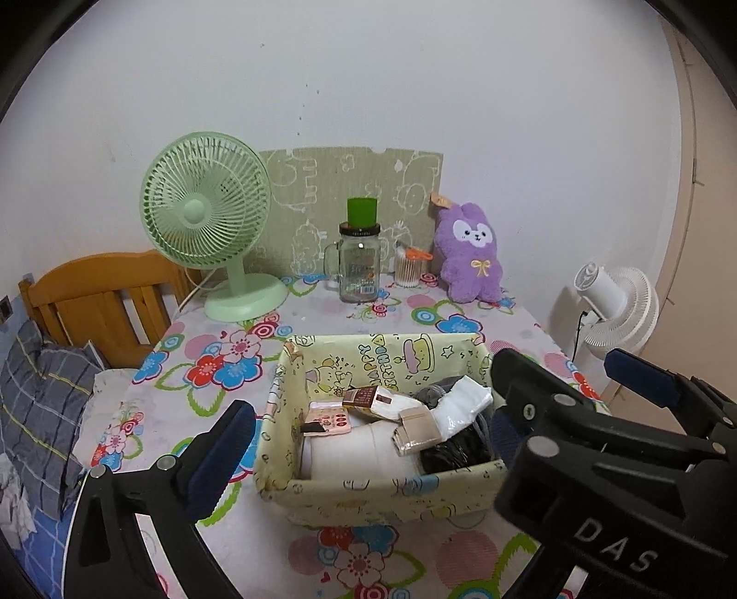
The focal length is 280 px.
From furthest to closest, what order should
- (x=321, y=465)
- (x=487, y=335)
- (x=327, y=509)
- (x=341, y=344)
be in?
(x=487, y=335) > (x=341, y=344) > (x=321, y=465) > (x=327, y=509)

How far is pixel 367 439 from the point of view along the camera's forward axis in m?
0.216

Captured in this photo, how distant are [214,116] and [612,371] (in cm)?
70.7

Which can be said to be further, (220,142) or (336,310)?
(336,310)

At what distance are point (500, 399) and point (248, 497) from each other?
245mm

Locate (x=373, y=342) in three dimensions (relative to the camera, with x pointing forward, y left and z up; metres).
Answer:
(0.270, -0.002, -0.019)

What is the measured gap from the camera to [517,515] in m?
0.047

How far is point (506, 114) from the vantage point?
46.1cm

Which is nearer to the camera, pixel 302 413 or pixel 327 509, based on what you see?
pixel 327 509

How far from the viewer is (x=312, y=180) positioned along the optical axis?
1.704ft

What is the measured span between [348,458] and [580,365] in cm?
119.5

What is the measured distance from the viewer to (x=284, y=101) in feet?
1.363

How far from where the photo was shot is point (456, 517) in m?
0.203

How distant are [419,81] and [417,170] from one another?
20.7 centimetres

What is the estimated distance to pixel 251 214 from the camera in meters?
0.355

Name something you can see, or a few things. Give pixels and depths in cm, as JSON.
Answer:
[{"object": "cotton-swab tub", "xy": [408, 270], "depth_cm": 56.4}, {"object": "white roll", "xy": [349, 452], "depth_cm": 20.5}, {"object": "purple plush bunny", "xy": [469, 254], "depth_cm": 51.4}, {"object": "white pouch", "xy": [465, 396], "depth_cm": 22.3}, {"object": "pale yellow cartoon-print box", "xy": [368, 488], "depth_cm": 14.4}, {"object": "green desk fan", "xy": [202, 216], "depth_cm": 31.6}]

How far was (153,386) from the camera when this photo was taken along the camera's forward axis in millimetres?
312

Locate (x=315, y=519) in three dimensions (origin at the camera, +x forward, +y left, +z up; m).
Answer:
(0.168, 0.041, -0.144)
